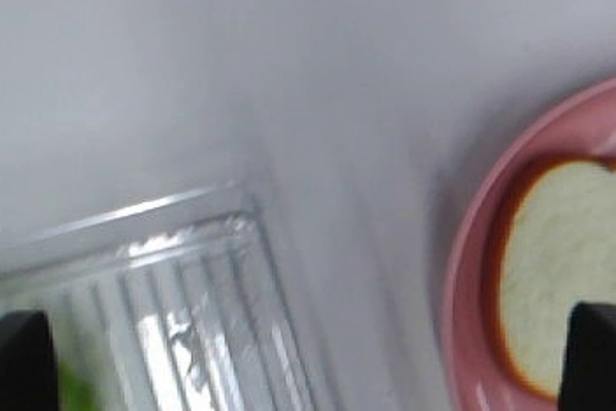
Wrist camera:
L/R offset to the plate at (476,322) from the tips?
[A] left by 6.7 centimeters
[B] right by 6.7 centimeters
[B] right by 6.7 centimeters
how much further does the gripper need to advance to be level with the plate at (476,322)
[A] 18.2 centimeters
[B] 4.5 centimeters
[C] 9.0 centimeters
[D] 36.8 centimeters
[A] 18.2 centimeters
